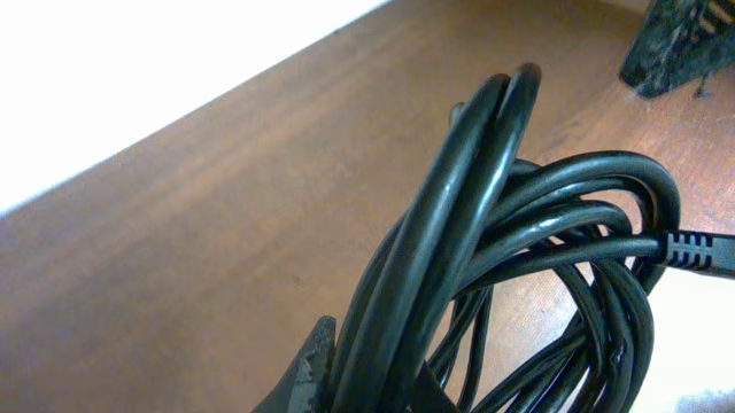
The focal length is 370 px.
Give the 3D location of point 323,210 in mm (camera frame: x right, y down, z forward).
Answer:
(-52, 4, 431)

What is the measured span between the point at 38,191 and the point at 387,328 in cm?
55.0

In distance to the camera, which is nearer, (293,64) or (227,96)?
(227,96)

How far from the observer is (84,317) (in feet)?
1.17

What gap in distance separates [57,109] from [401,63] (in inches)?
18.11

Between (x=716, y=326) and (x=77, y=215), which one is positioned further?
(x=77, y=215)

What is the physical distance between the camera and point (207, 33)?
49.1cm

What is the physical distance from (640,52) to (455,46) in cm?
55.5

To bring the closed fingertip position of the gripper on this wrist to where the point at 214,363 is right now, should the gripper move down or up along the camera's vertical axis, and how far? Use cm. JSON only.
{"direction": "down", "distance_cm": 10.7}

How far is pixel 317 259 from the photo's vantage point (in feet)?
1.29

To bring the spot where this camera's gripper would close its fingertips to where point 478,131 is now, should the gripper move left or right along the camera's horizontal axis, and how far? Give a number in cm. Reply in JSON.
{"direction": "right", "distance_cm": 2.2}

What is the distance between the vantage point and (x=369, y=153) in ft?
1.59

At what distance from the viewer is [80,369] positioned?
0.33 metres

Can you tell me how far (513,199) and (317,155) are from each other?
0.41 meters

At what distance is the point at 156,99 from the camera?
0.49 m

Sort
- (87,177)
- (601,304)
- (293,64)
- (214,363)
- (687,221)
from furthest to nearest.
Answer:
(293,64) > (87,177) > (687,221) > (214,363) > (601,304)

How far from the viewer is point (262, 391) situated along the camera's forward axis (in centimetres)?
31.9

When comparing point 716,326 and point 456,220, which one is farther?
point 716,326

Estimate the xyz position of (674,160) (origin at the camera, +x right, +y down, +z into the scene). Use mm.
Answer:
(398, -61, 478)

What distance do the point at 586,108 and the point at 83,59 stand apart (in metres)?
0.64

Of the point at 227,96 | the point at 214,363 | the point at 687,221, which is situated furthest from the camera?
the point at 227,96

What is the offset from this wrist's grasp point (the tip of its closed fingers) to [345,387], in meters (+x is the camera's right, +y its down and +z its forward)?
(-0.003, -0.003, -0.031)

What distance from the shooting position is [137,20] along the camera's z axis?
1.378 feet

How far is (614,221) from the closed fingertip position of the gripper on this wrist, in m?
0.08

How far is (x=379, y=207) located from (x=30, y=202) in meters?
0.41

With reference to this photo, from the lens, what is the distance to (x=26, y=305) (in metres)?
0.36

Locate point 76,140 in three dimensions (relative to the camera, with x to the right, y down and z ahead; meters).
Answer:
(-0.349, -0.080, 0.442)
